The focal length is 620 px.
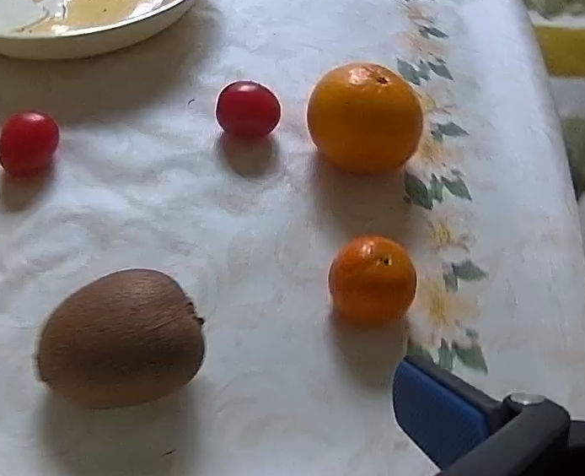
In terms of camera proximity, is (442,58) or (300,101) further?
(442,58)

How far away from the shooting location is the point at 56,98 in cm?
32.4

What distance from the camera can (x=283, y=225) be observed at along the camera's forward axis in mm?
291

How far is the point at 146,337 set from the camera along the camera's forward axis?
8.14 inches

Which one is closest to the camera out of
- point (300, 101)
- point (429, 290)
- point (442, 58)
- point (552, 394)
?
point (552, 394)

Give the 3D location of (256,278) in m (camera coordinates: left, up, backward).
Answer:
(0.015, -0.018, -0.272)

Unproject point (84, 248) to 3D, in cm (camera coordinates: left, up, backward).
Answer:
(9.2, -0.5, -26.9)

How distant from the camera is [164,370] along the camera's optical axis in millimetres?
208

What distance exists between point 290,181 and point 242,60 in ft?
0.318

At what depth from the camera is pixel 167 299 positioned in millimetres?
219

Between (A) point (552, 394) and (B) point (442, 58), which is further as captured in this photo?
(B) point (442, 58)

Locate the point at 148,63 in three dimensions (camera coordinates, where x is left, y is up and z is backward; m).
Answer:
(0.082, 0.102, -0.350)

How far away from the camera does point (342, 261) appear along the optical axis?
0.256m

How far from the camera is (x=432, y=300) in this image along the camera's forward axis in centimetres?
27.7

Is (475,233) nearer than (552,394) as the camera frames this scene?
No

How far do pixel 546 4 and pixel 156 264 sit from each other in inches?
29.78

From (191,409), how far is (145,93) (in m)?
0.183

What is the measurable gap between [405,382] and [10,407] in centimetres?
16.2

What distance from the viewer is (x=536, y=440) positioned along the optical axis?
0.081 metres

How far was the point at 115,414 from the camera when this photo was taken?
22.6 cm

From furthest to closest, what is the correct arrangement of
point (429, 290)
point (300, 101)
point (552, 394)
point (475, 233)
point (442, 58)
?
1. point (442, 58)
2. point (300, 101)
3. point (475, 233)
4. point (429, 290)
5. point (552, 394)

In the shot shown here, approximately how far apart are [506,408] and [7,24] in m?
0.371

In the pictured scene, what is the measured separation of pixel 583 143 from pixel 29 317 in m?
0.505
